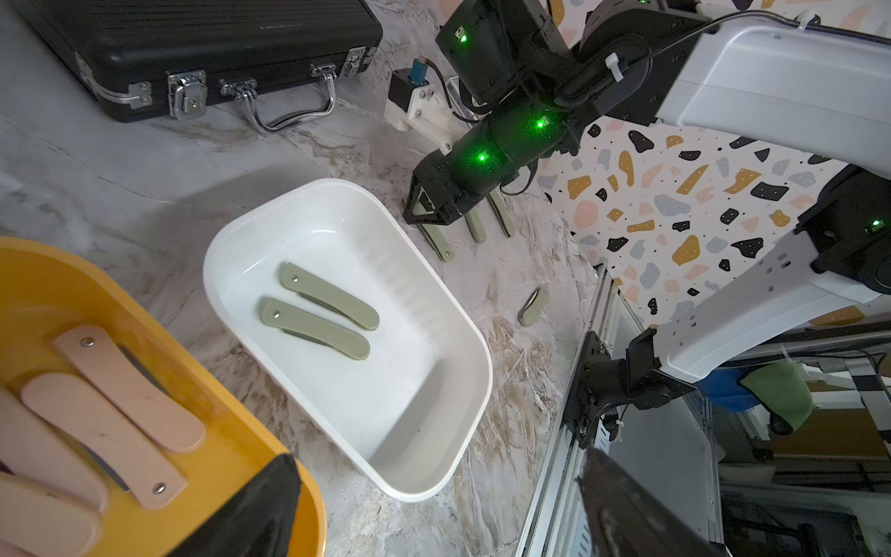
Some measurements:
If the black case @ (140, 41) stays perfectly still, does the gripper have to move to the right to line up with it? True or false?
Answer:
false
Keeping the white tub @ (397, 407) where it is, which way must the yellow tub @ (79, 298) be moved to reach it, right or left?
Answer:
right
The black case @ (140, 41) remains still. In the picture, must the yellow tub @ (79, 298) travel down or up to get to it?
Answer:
up
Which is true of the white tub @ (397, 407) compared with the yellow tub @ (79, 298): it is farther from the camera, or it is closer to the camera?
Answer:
farther
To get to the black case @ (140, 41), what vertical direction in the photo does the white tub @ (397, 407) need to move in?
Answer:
up
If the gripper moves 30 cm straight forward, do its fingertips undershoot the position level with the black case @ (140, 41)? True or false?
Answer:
false
